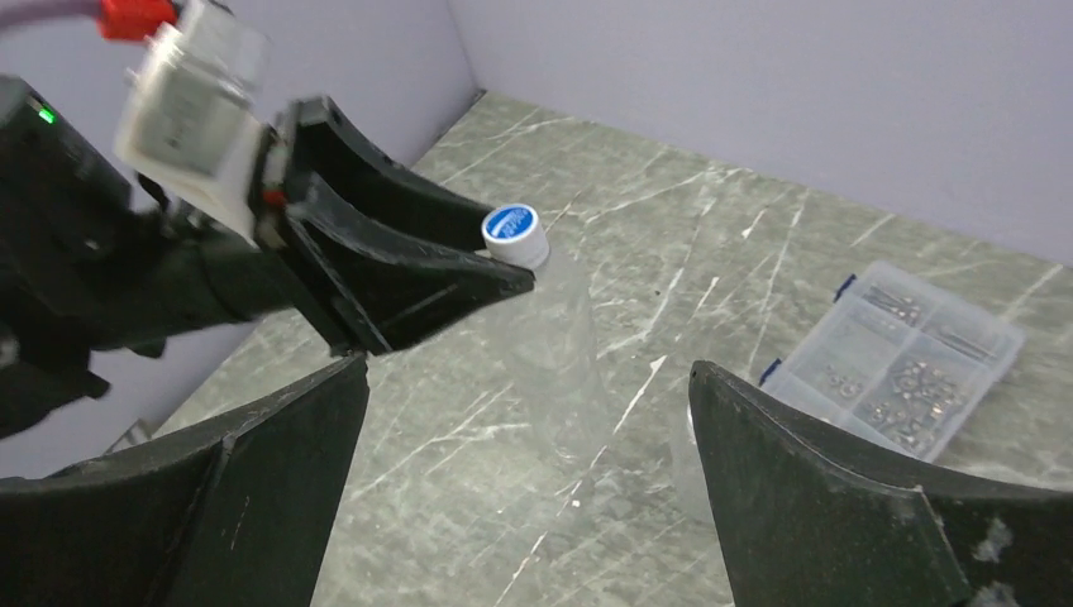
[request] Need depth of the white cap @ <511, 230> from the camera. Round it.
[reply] 0.27 m
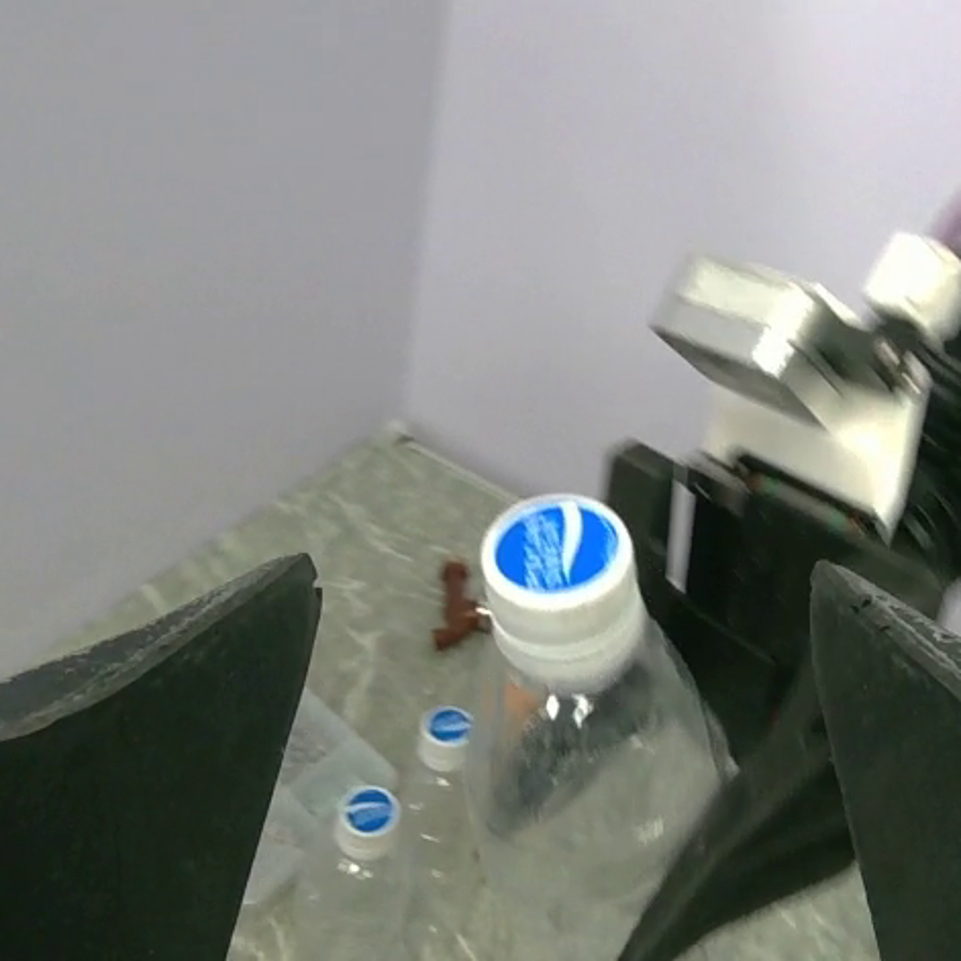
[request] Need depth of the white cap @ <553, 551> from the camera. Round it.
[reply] 0.17 m
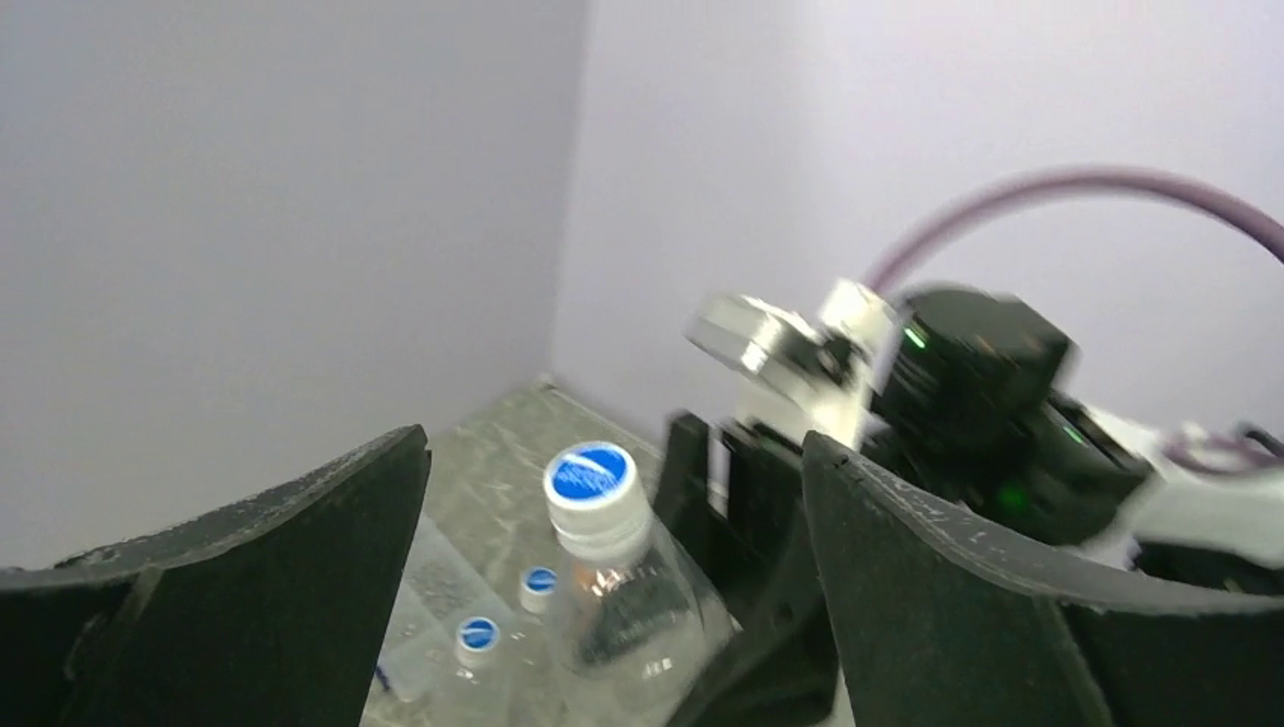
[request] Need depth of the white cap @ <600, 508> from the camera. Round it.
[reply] 0.20 m
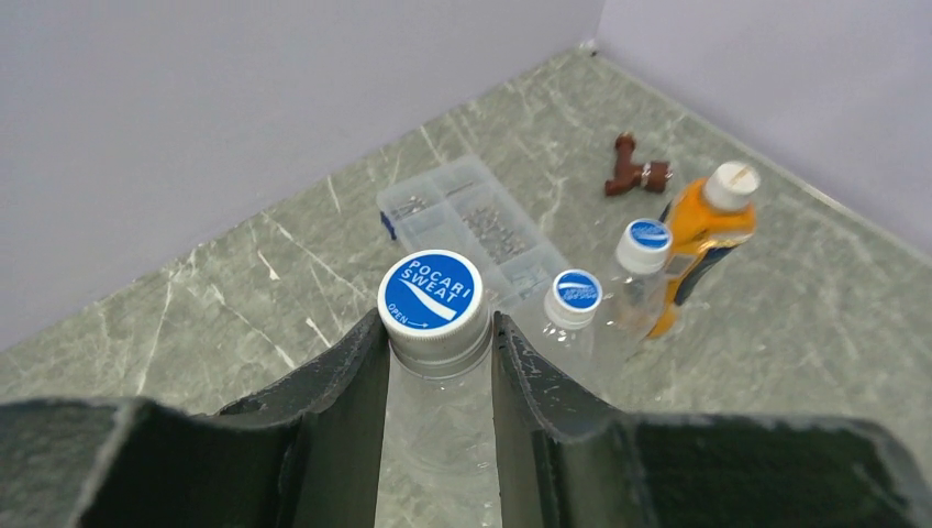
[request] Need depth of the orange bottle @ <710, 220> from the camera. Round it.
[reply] 0.34 m
